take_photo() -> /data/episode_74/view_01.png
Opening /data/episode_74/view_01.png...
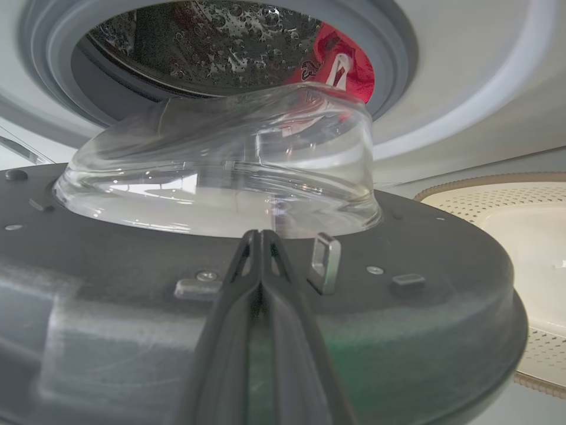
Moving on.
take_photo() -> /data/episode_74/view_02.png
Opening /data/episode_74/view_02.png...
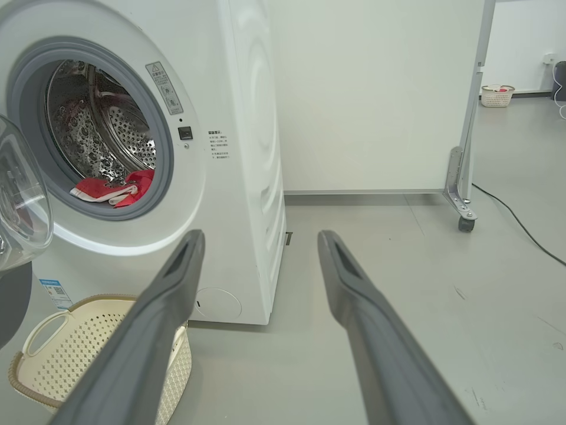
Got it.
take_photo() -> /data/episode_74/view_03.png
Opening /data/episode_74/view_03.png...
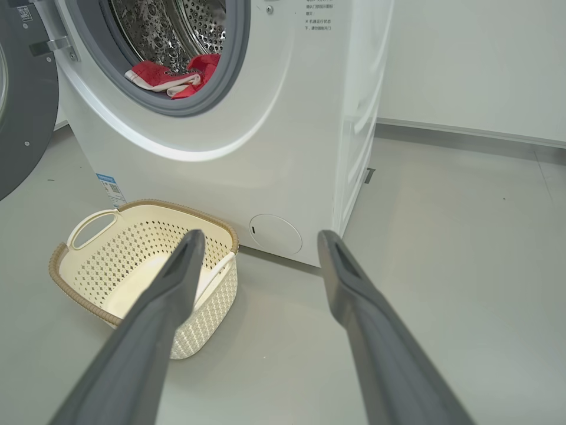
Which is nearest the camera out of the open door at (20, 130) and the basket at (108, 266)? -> The open door.
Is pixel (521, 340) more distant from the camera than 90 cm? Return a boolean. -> false
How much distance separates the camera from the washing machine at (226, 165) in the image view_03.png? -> About 51.1 cm.
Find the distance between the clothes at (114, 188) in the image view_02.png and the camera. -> It's 61.6 cm away.
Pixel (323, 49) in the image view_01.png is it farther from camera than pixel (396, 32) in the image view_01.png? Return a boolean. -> true
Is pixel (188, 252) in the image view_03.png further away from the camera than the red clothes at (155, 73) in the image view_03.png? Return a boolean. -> false
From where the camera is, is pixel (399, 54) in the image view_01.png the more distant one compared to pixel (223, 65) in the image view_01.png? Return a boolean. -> false
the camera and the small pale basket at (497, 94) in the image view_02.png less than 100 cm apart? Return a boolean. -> false
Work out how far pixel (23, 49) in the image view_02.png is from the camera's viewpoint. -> It's 44.5 cm away.
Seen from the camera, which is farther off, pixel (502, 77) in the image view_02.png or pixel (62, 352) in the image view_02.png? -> My answer is pixel (502, 77) in the image view_02.png.
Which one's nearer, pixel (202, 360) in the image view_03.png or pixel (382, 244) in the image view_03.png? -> That would be pixel (202, 360) in the image view_03.png.
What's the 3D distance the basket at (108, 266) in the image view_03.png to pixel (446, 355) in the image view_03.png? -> Around 62.6 cm.
